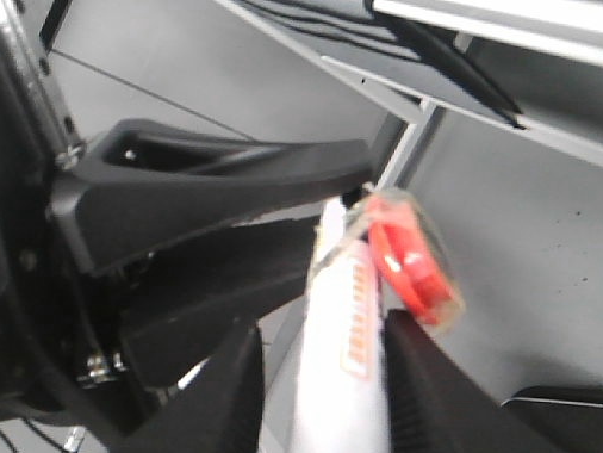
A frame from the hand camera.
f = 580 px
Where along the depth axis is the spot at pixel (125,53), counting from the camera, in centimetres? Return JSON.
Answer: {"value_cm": 87.4}
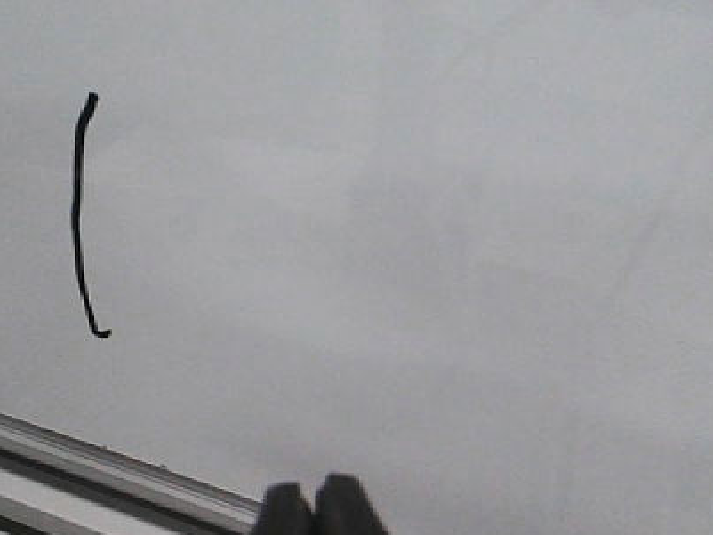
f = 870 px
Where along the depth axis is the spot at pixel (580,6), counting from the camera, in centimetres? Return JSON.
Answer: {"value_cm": 20.6}
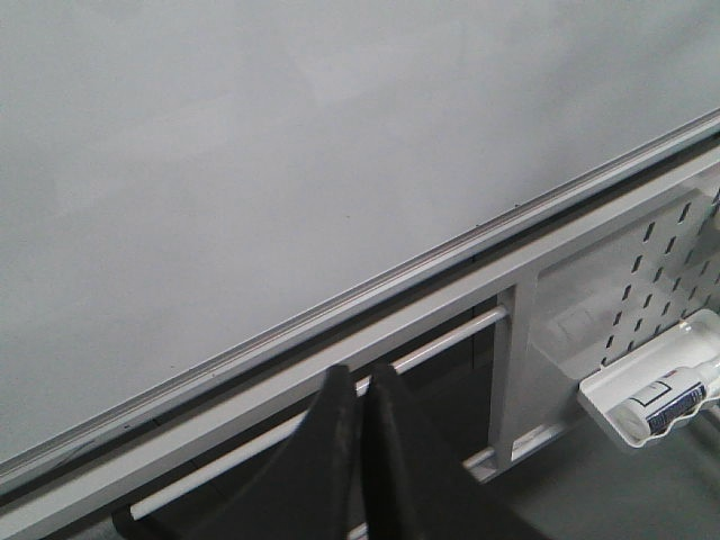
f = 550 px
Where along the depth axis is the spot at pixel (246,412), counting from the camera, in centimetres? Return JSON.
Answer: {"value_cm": 33.7}
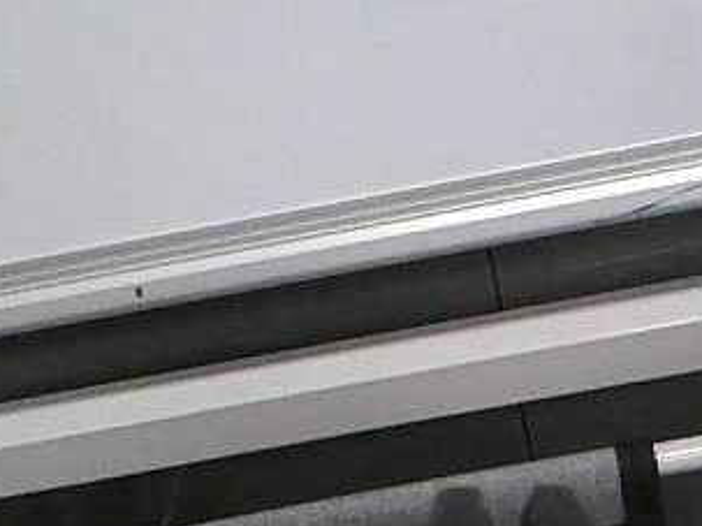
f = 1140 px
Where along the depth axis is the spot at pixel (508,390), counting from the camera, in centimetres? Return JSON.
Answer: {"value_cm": 31.9}
